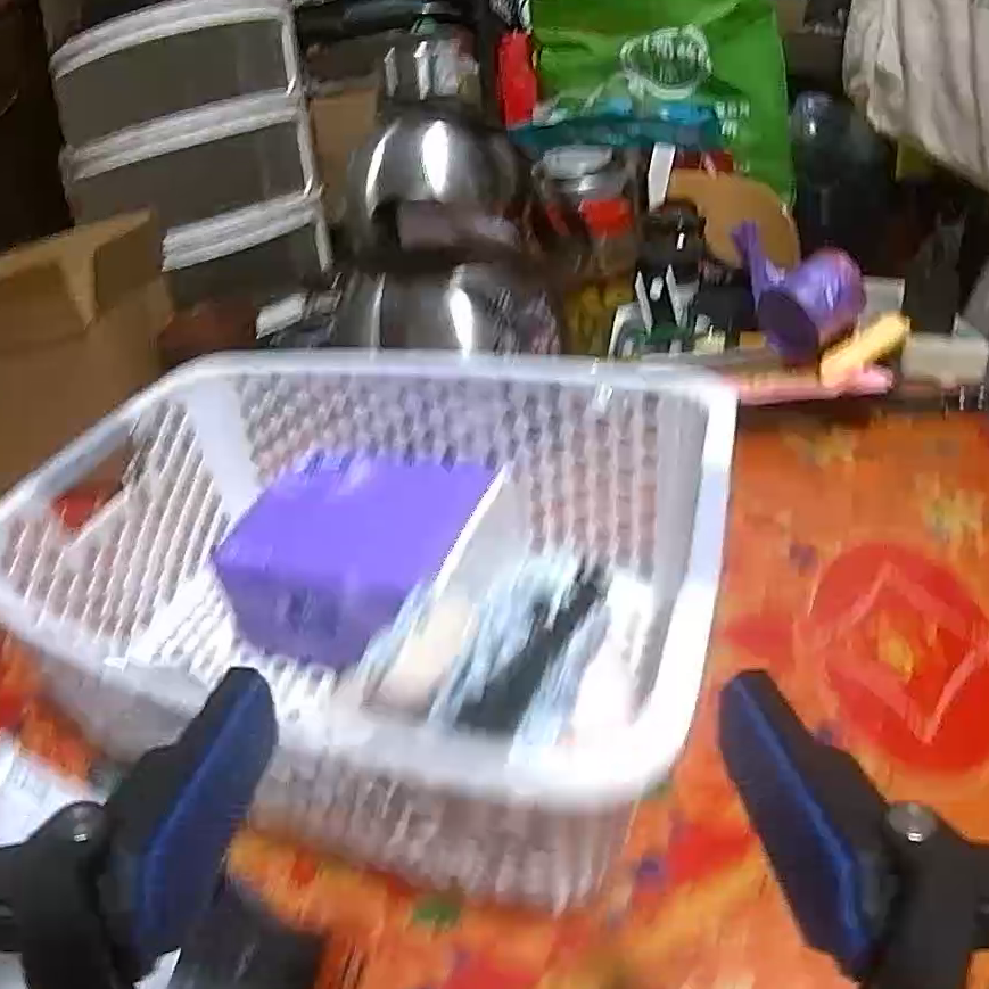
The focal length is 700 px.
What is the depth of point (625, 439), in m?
0.317
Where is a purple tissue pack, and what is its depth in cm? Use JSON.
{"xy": [318, 568], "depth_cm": 28.5}
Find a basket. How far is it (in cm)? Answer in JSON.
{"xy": [615, 454], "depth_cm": 32.3}
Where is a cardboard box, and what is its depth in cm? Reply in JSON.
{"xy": [39, 341], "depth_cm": 43.4}
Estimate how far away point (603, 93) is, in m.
0.888
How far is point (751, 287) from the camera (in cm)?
56.1
